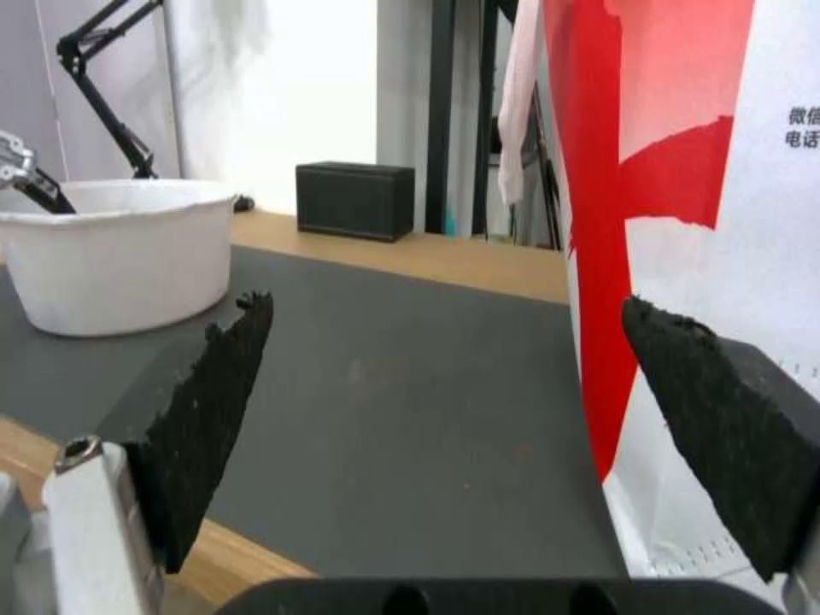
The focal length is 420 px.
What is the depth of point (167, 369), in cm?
8.7
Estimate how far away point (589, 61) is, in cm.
20.8
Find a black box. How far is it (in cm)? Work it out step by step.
Pixel: (342, 199)
Edges: (296, 197), (414, 205)
Apparent span = √((414 − 296)² + (205 − 197)²) = 118 px
True span ≈ 22.6 cm
Distance from the camera = focal length × true span / apparent span = 420 × 22.6 / 118 = 80.4 cm
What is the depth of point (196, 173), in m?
1.038
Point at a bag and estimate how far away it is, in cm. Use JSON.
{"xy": [688, 101], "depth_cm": 16.7}
